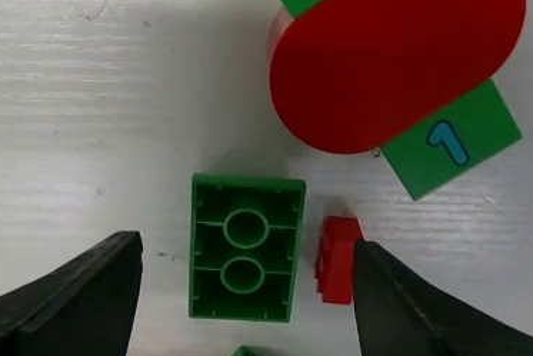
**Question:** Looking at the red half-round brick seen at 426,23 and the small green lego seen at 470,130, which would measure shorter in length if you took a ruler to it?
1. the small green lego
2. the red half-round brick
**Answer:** 1.

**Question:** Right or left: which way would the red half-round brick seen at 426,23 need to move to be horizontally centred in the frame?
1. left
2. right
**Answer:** 1.

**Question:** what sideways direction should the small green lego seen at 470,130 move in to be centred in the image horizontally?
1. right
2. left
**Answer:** 2.

